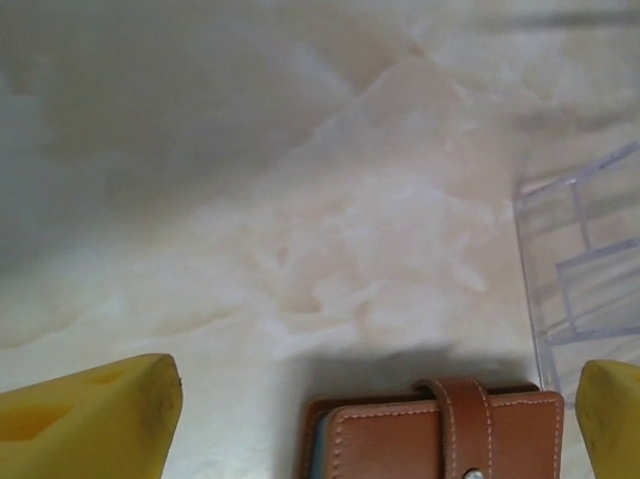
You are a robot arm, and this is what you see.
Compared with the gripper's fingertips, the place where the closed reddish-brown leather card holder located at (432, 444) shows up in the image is lower.
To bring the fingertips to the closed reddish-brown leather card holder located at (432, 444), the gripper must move 0.7 in right, 2.6 in down and 1.4 in forward.
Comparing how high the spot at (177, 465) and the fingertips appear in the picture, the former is lower.
